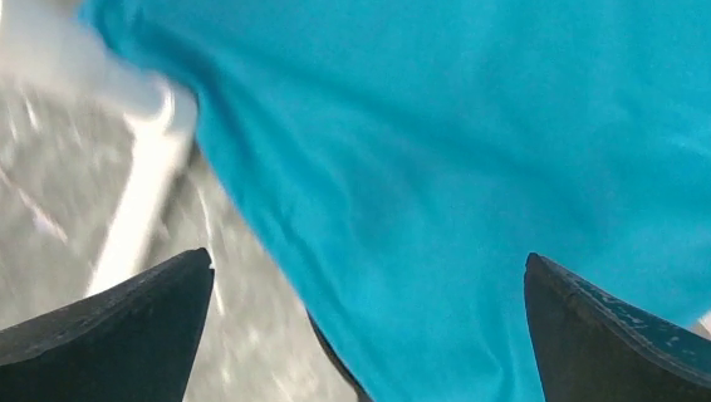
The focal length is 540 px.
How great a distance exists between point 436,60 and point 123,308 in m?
0.277

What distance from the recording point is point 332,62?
35.0 centimetres

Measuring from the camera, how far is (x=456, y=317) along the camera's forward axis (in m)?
0.323

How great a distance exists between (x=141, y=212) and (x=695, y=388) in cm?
33.1

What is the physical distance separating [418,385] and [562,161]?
159 millimetres

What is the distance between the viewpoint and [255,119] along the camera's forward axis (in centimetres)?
35.2

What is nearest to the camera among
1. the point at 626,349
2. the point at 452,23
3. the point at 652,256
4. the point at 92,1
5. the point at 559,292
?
the point at 626,349

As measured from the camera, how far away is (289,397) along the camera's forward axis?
13.77 inches

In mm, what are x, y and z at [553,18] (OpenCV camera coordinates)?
(125, -116, 335)

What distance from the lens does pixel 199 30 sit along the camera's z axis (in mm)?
360

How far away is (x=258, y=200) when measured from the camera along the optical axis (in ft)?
1.147

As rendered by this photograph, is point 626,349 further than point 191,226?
No

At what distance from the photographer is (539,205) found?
1.041 ft

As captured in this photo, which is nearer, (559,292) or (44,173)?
(559,292)

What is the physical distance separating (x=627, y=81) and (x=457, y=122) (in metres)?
0.109

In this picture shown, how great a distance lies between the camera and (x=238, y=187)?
1.143 feet

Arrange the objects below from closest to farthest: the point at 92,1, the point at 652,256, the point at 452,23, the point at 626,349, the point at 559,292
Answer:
1. the point at 626,349
2. the point at 559,292
3. the point at 652,256
4. the point at 452,23
5. the point at 92,1

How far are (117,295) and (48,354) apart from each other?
2.8cm

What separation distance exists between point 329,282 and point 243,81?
14.0 cm

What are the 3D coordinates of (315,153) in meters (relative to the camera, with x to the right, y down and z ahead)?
(-0.025, -0.030, 0.348)

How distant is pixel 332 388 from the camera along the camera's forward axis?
1.136 ft

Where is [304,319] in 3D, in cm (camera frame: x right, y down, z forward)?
(-3.2, 7.6, 35.0)

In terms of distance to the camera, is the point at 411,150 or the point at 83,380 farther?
the point at 411,150
